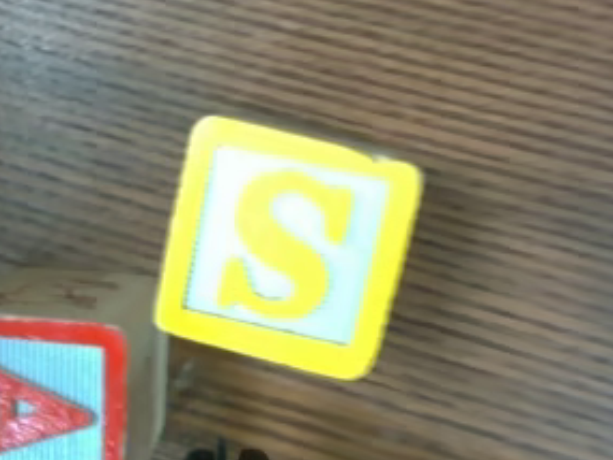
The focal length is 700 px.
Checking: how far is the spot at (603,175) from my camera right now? 12.0 cm
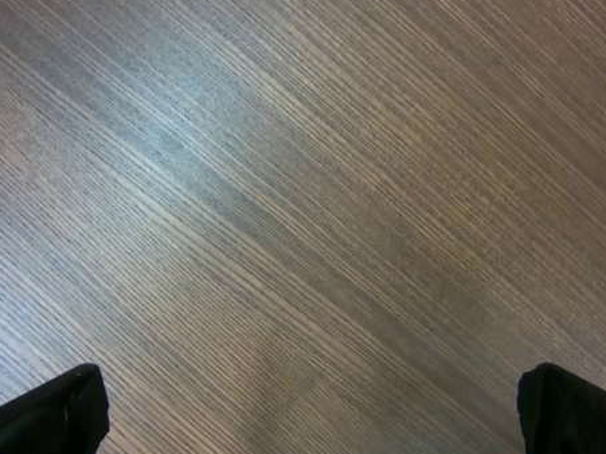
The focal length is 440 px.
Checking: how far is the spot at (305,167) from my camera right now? 23.0 cm
